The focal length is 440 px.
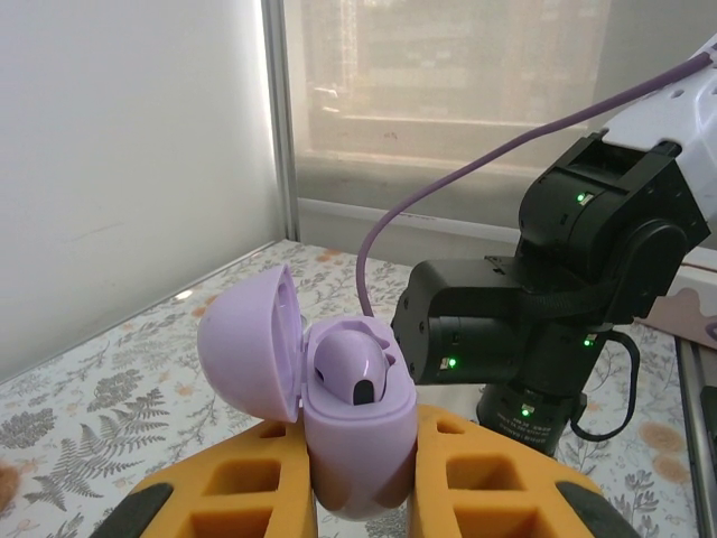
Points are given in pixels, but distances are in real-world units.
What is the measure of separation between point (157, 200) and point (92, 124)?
153mm

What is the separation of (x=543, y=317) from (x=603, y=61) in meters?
0.598

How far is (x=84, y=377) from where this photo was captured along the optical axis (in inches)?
21.29

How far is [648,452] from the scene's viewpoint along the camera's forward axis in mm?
420

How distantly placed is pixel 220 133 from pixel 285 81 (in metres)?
0.167

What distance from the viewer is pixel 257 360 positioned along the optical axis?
0.070 meters

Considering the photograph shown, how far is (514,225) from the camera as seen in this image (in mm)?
805

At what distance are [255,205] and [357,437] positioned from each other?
35.92 inches

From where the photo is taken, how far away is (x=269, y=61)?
2.774 ft

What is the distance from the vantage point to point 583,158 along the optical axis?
0.260 meters

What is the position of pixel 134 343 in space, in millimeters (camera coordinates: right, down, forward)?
(-303, 103, 608)

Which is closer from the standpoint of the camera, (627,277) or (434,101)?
(627,277)

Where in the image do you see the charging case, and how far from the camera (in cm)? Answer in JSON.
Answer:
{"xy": [353, 438], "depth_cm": 7.0}

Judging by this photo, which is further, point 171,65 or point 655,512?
point 171,65

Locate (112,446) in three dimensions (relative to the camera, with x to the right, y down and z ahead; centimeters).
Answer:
(-24.4, 17.9, 44.1)

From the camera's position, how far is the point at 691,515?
0.363 m

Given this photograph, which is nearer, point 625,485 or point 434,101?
point 625,485

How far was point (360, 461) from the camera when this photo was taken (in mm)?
71
